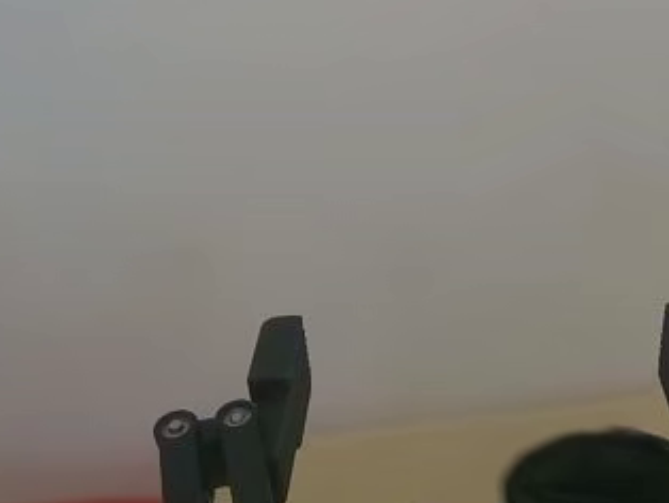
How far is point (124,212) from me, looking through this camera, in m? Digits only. 0.36
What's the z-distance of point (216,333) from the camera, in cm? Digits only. 38
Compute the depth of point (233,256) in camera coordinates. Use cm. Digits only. 36
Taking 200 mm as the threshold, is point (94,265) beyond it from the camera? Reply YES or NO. YES.
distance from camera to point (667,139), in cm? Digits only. 28
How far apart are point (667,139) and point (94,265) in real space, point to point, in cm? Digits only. 24
